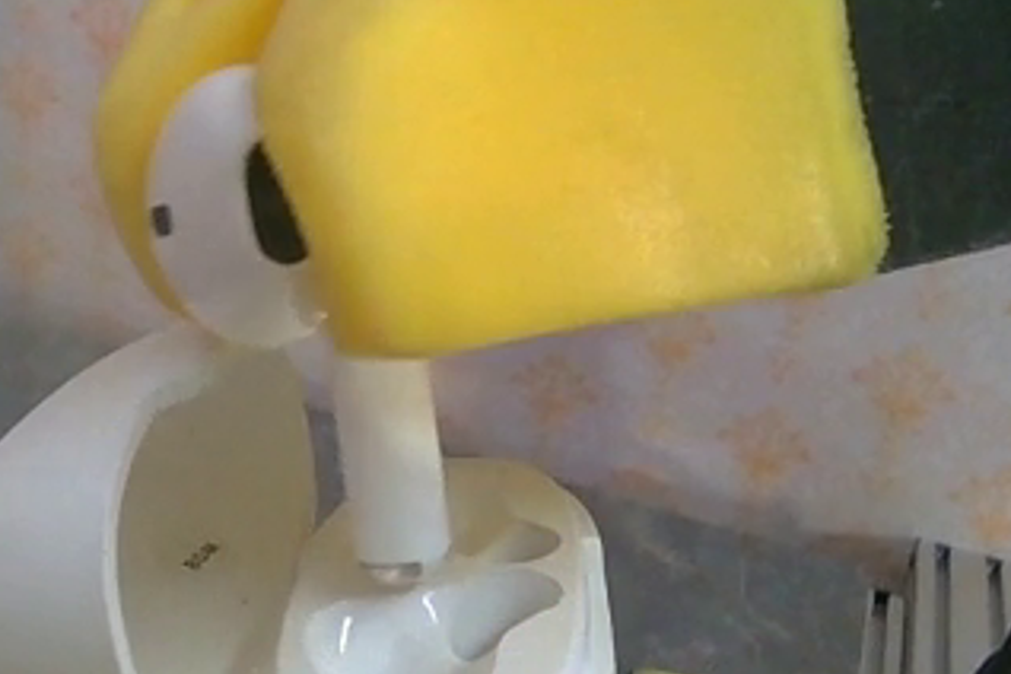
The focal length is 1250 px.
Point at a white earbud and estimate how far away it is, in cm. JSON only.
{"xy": [227, 240], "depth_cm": 6.8}
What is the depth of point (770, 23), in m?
0.067
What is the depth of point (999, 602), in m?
0.719
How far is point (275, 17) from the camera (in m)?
0.073
